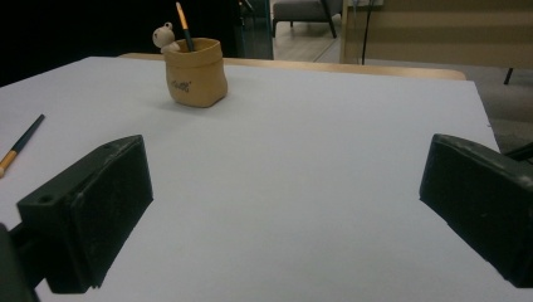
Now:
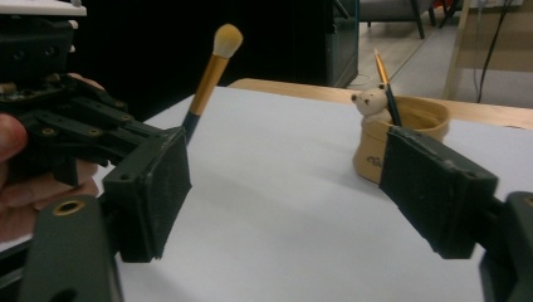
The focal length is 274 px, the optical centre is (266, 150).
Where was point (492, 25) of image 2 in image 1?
[363, 22]
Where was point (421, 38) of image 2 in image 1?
[334, 37]
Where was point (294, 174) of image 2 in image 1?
[128, 105]
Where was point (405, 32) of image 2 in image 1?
[321, 31]
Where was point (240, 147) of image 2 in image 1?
[93, 94]
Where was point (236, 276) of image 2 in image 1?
[48, 162]
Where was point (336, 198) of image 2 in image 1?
[150, 115]
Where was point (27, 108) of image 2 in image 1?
out of view
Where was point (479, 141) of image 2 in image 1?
[271, 78]
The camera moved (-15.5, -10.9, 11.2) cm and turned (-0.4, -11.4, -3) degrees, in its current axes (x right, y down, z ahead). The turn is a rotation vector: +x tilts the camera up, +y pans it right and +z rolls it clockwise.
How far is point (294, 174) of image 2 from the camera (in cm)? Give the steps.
In image 1: (128, 105)
Lens distortion: small
With the camera's turn undone = (128, 105) rotated by (0.4, 11.4, 3) degrees = (193, 101)
Parallax in x = 193 - 294 = -101 px
Pixels from centre = 193 - 266 = -73 px
Depth = (focal length × move right - pixels from centre × move ahead) / parallax = (274 × (-15.5) - (-73) × 11.2) / (-101) = (-4247 - (-817.6)) / (-101) = -3429.4 / (-101) = 34.0 cm
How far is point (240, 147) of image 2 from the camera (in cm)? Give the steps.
In image 1: (93, 94)
Lens distortion: small
With the camera's turn undone = (93, 94) rotated by (0.4, 11.4, 3) degrees = (164, 91)
Parallax in x = 164 - 240 = -76 px
Pixels from centre = 164 - 266 = -102 px
Depth = (focal length × move right - pixels from centre × move ahead) / parallax = (274 × (-15.5) - (-102) × 11.2) / (-76) = (-4247 - (-1142.4)) / (-76) = -3104.6 / (-76) = 40.9 cm
